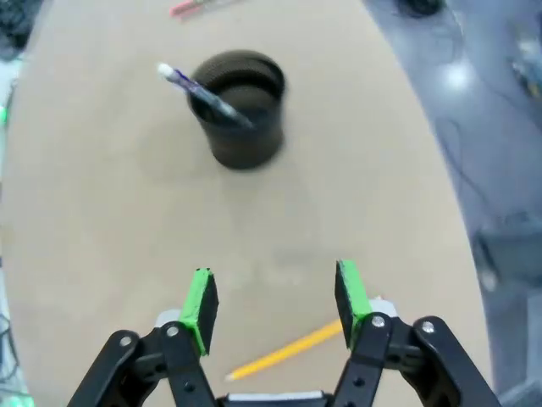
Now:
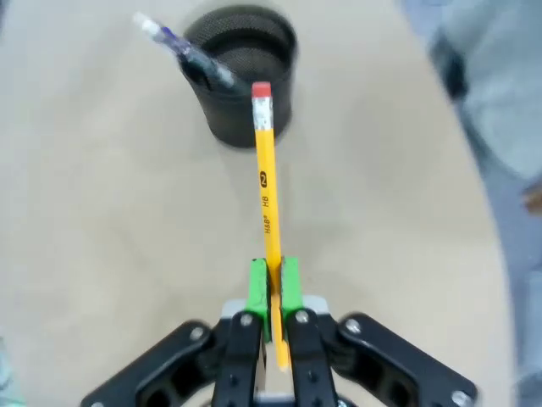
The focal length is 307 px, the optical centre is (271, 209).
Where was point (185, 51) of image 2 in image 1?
[193, 89]
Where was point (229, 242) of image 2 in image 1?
[225, 250]
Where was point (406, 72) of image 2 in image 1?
[386, 102]
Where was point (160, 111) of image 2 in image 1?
[170, 136]
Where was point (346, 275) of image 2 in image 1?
[325, 280]
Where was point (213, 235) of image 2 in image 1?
[212, 243]
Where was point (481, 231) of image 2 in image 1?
[453, 245]
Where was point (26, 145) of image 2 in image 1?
[51, 159]
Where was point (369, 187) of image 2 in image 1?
[347, 205]
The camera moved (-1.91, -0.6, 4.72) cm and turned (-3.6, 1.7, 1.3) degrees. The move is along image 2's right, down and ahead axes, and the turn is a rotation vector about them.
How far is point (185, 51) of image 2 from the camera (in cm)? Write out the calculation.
In image 1: (193, 89)
Lens distortion: too large to triangulate
Depth ≈ 17.0 cm
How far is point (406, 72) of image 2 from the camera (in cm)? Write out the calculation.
In image 1: (386, 102)
Lens distortion: too large to triangulate
Depth ≈ 28.5 cm
